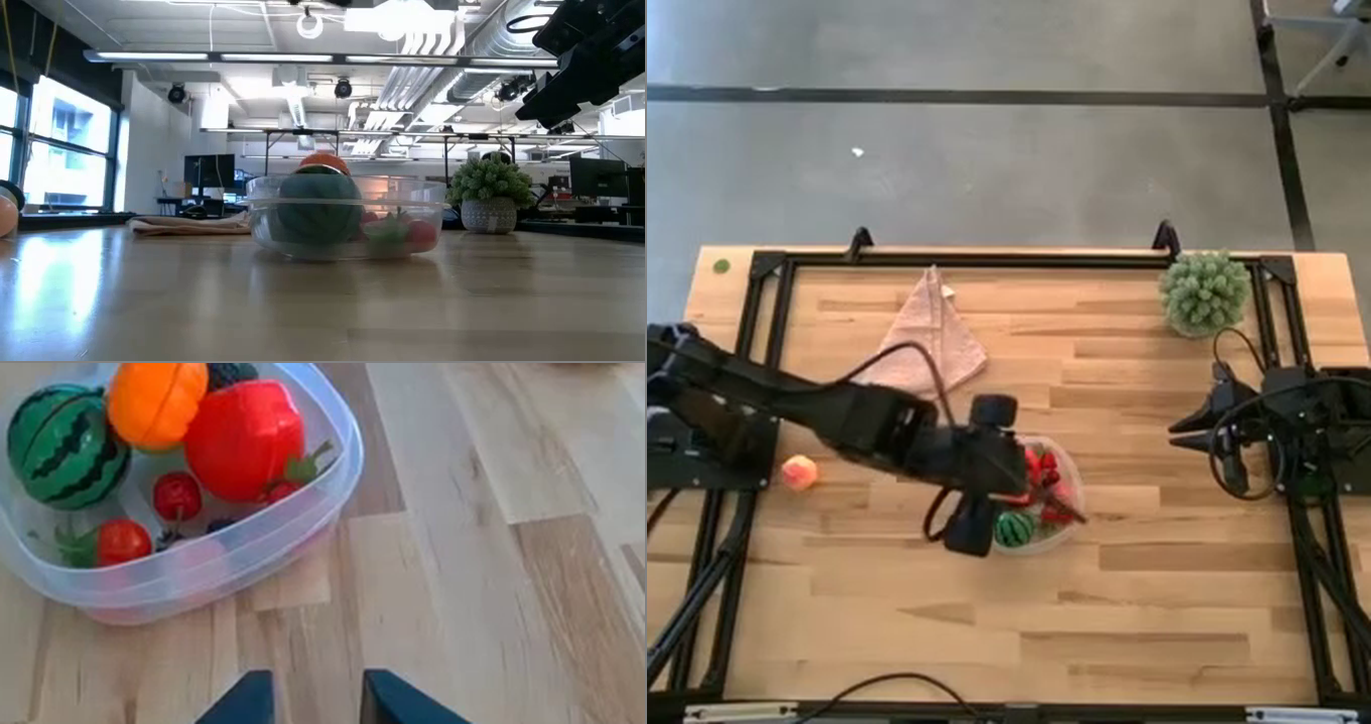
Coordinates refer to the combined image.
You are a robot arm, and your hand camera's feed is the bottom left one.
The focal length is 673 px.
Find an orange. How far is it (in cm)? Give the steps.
Location: (158, 389)
Edge pixels: (116, 375), (197, 411)
Span in the image = sqrt((197 - 116)**2 + (411 - 375)**2) = 89 px
Physical span ~ 3.9 cm
Depth = focal length * physical span / span in the image = 673 * 3.9 / 89 = 29.5 cm
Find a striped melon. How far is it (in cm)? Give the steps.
Location: (60, 442)
Edge pixels: (41, 391), (90, 507)
Span in the image = sqrt((90 - 41)**2 + (507 - 391)**2) = 126 px
Physical span ~ 5.8 cm
Depth = focal length * physical span / span in the image = 673 * 5.8 / 126 = 31.0 cm
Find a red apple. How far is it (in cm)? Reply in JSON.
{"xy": [244, 433], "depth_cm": 29.4}
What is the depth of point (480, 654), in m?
0.269
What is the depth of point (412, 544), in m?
0.311
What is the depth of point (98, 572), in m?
0.267
